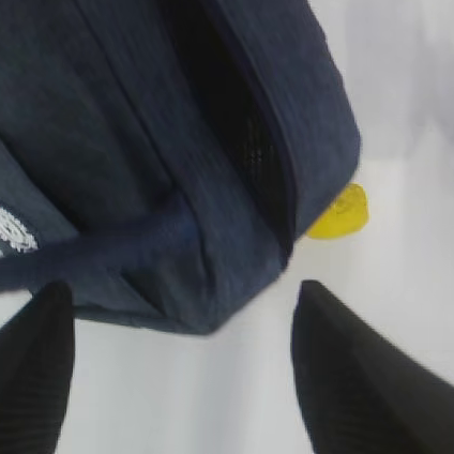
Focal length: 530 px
Question: If the gripper shifted slightly right, as seen from its camera, would its distance to the white round logo become larger or smaller?
Answer: Larger.

Question: Which half of the photo, left or right, would you crop off to get rid of the white round logo?
Answer: Left.

